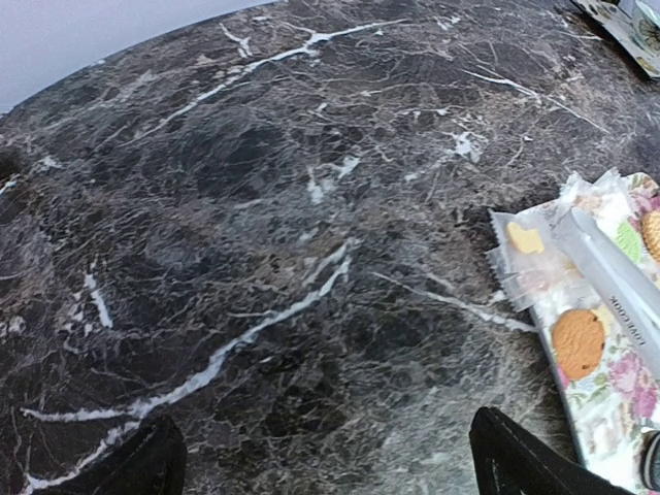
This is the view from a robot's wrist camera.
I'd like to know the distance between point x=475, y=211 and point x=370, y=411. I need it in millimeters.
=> 139 mm
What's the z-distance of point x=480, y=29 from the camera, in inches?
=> 12.1 in
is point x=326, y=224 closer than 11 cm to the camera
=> No
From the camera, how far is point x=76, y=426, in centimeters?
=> 15.0 cm
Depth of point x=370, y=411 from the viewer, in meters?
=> 0.165 m
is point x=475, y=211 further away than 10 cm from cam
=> Yes
